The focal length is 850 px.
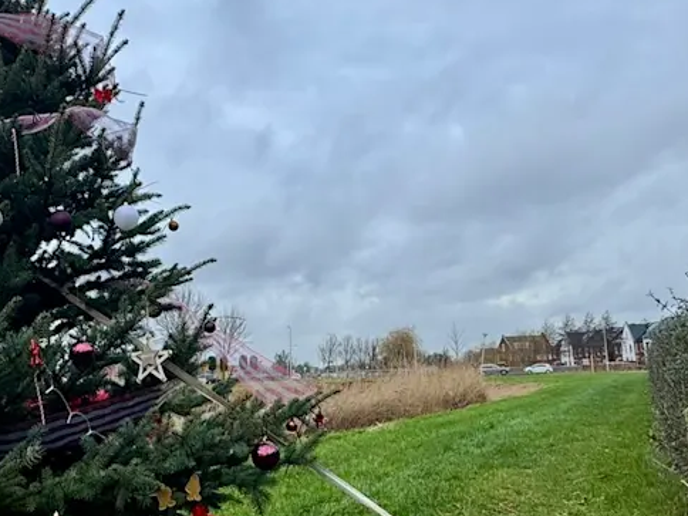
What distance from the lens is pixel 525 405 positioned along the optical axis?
827 inches

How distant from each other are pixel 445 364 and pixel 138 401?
24879 mm

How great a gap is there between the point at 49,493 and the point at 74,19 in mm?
2431

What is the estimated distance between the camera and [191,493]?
11.6 feet

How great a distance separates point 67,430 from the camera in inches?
141

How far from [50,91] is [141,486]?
2.07 metres

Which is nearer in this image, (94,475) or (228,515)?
(94,475)

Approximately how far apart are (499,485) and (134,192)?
17.1ft

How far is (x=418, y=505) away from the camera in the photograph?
688cm

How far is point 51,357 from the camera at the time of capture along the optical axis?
144 inches

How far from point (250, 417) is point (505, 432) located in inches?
366

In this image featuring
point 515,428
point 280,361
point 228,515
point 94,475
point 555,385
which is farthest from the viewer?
point 555,385

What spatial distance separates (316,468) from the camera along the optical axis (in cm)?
412

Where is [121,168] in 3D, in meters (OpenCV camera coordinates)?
(-1.14, -0.45, 4.18)

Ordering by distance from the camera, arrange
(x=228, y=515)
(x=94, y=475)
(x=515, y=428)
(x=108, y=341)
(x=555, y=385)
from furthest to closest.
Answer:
(x=555, y=385)
(x=515, y=428)
(x=228, y=515)
(x=108, y=341)
(x=94, y=475)

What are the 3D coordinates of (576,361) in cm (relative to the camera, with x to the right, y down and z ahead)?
(1660, 757, 6536)

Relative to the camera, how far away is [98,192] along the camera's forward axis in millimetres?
4089

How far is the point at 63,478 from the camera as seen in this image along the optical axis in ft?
10.3

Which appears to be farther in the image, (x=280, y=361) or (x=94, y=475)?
(x=280, y=361)

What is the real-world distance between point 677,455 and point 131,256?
215 inches

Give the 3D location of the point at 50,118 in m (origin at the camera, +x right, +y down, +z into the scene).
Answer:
(-1.40, -0.66, 3.87)

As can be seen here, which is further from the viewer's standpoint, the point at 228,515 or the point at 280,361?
the point at 228,515

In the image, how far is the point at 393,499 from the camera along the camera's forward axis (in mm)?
7102
